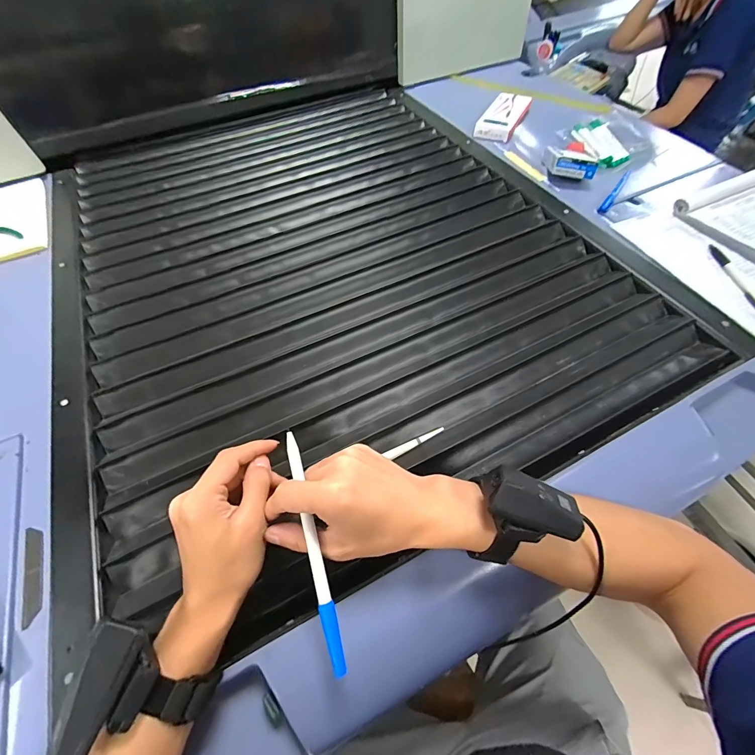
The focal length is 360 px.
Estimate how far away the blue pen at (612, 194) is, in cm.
61.0
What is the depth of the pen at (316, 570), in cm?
26.6
